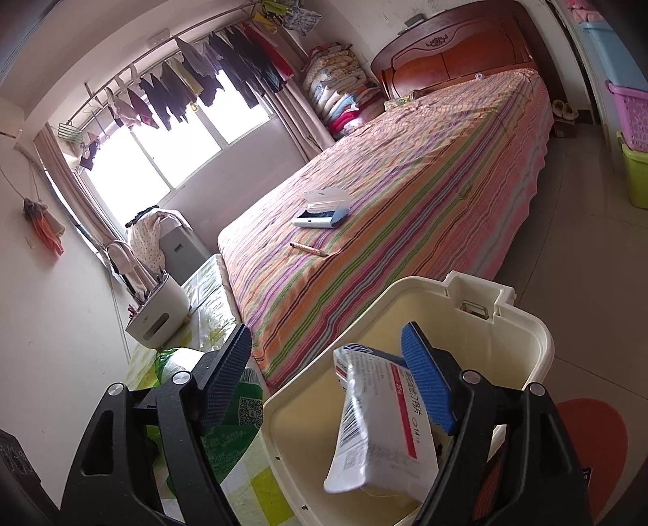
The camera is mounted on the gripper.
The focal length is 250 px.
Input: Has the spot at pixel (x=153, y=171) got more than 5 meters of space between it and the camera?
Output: no
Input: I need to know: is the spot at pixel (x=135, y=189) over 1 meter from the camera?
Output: yes
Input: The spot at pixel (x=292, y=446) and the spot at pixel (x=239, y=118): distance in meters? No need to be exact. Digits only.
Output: 3.1
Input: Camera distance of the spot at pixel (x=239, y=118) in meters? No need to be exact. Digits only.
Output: 2.4
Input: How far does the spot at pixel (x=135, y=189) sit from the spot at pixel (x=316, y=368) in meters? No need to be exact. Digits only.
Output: 2.9
